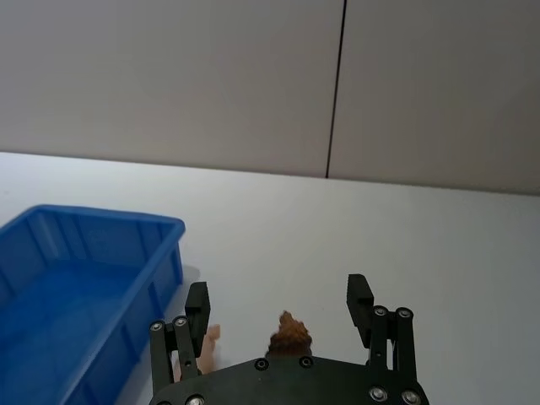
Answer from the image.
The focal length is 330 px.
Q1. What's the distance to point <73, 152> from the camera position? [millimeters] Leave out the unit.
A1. 642

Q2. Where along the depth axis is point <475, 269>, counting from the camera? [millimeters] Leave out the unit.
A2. 393

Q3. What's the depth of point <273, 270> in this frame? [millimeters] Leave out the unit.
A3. 391

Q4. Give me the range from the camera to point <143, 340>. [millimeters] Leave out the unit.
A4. 290

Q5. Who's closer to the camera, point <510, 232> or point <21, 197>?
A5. point <510, 232>

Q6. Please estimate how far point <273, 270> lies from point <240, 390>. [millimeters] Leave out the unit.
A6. 289

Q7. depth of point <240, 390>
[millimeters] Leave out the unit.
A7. 104

